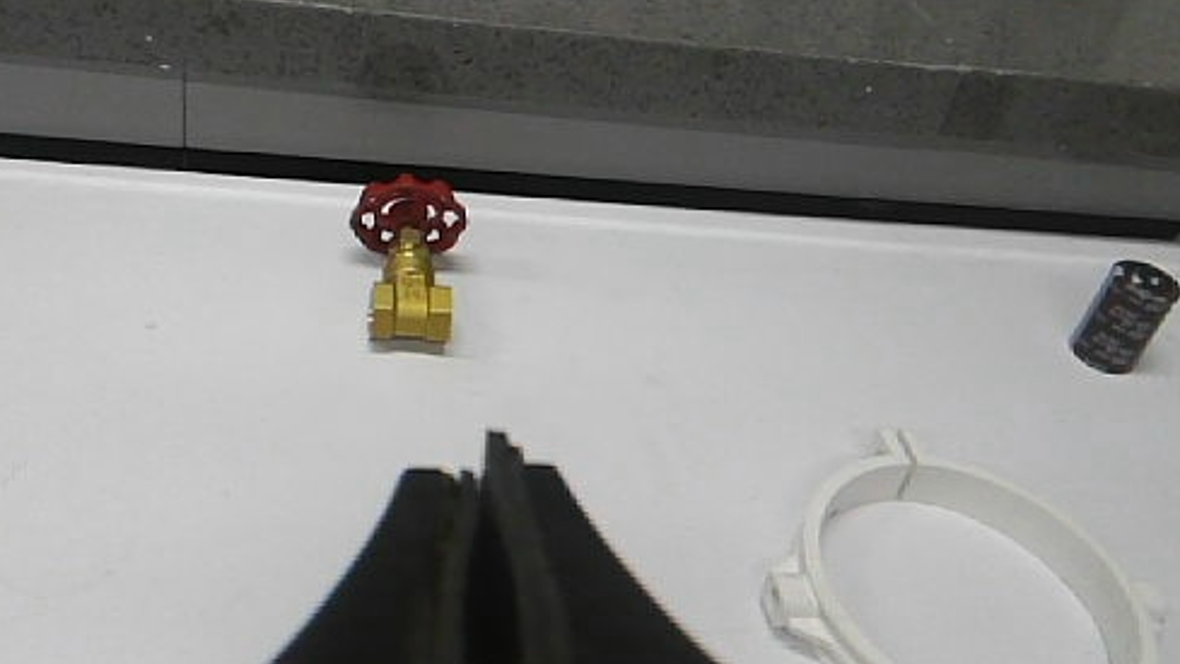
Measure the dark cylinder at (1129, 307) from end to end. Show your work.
Actual size ≈ 5.1 cm
Endpoints: (1091, 366), (1154, 269)
Size in pixels = √((1154 - 1091)² + (366 - 269)²) = 116 px
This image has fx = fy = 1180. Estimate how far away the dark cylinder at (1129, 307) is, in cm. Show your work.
Distance = focal length · actual size / size in pixels = 1180 · 5.1 / 116 = 51.9 cm
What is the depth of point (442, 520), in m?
0.111
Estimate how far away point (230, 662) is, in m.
0.373
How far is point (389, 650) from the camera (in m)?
0.085
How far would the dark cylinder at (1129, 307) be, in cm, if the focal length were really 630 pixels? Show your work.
Distance = focal length · actual size / size in pixels = 630 · 5.1 / 116 = 27.7 cm
